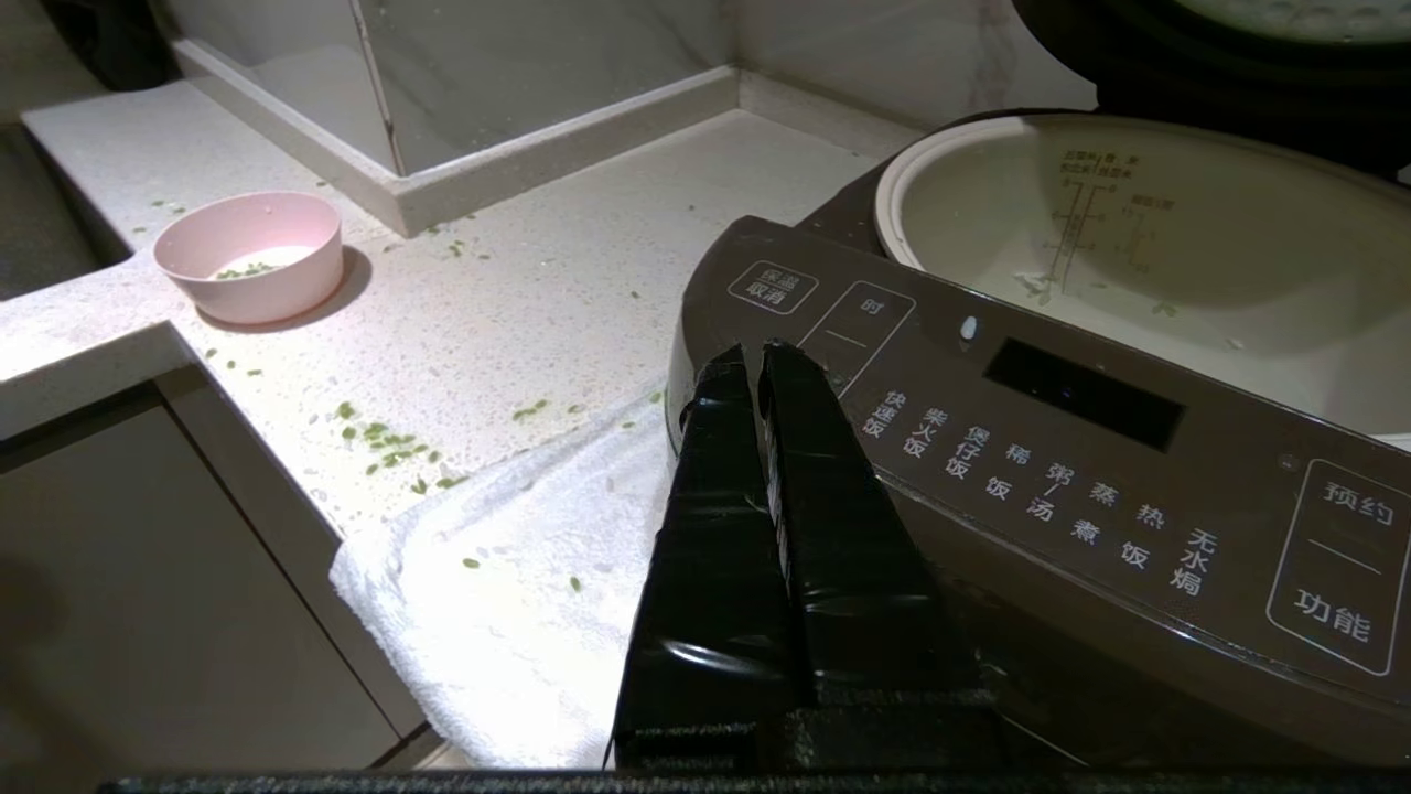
Operator: Edge to edge, how wide is the pink bowl? [mm]
Robot: approximately 125 millimetres
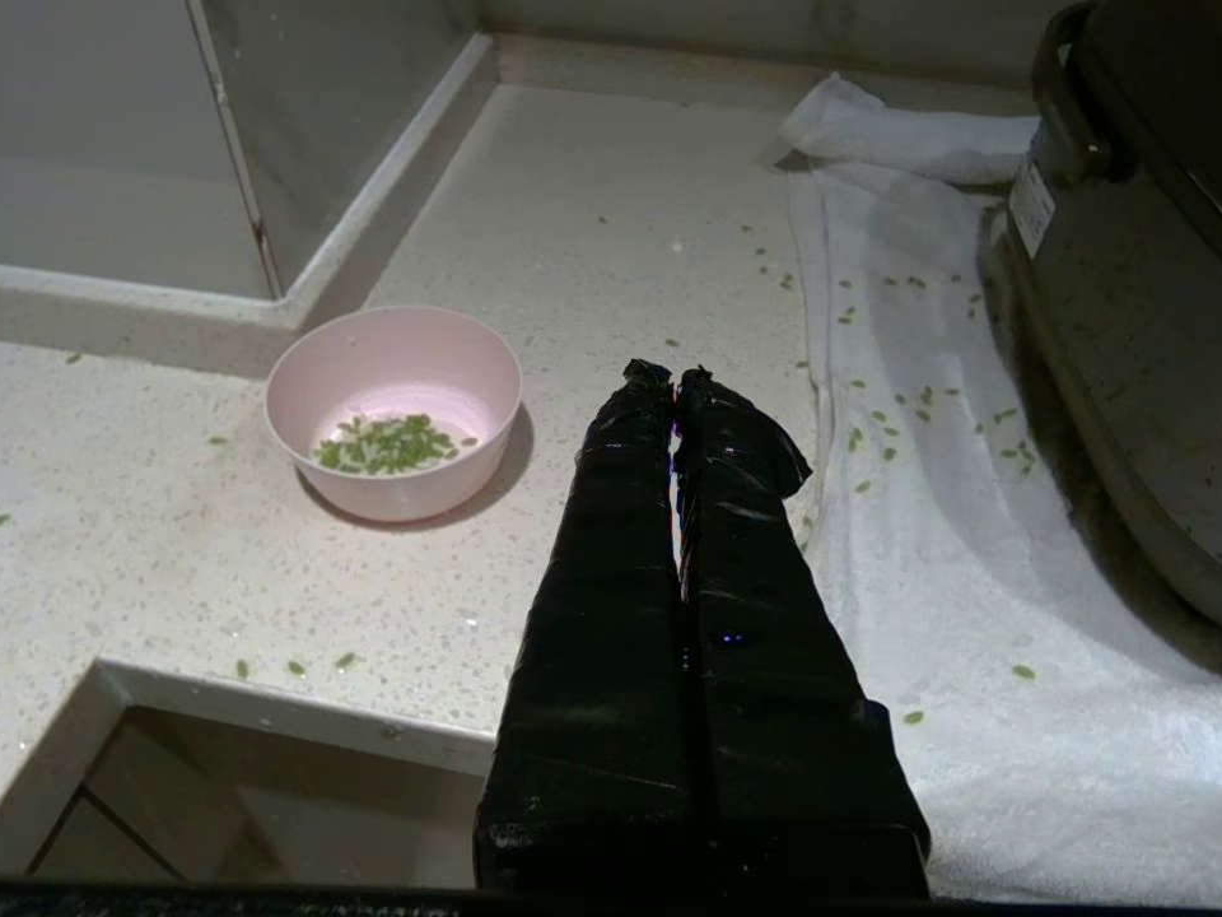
Operator: Edge to edge, how wide is the small pink bowl? [mm]
Robot: approximately 118 millimetres
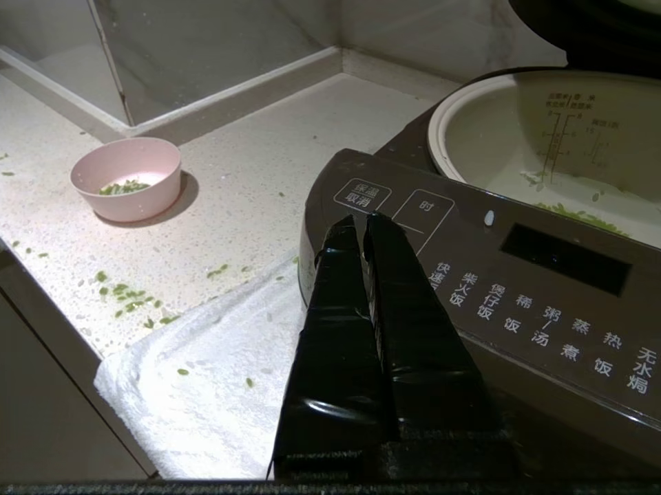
Operator: Edge to edge, how wide is the bowl seen at (x=139, y=160)? [mm]
Robot: approximately 122 millimetres
